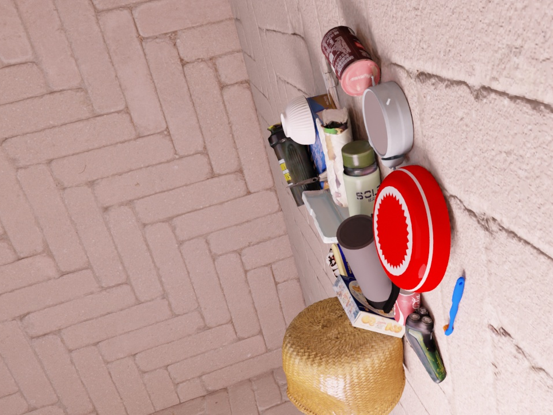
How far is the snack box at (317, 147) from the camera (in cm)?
133.7
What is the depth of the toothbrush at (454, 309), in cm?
86.9
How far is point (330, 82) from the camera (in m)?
1.175
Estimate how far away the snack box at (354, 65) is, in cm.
93.5
